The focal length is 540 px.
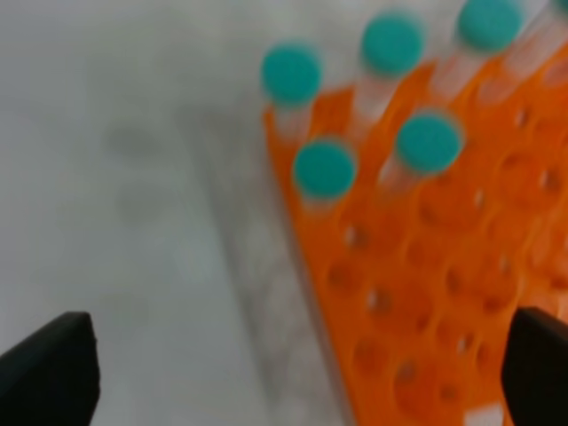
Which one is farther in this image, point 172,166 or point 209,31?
point 209,31

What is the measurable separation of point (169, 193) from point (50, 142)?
0.06m

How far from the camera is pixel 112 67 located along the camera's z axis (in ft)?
0.88

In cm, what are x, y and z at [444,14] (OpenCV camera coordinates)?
(9.0, -11.6, 31.4)

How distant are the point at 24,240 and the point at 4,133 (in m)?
0.05

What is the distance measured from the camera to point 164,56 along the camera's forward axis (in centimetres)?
28.2

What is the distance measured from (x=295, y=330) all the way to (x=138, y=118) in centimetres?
12.5

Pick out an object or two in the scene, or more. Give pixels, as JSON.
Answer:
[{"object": "capped tubes", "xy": [326, 169]}, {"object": "rack", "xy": [426, 294]}]

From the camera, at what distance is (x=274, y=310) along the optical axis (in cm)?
24.3

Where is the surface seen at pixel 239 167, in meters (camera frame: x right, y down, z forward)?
(-0.024, -0.023, 0.257)

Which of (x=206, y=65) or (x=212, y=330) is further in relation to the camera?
(x=206, y=65)

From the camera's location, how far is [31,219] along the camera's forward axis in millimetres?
244

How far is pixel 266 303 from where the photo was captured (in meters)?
0.24

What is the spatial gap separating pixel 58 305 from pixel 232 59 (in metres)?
0.15

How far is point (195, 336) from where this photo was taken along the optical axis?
23.7cm

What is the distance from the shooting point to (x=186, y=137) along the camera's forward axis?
0.851ft

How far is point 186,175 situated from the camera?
0.832 feet

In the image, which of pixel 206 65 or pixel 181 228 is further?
pixel 206 65
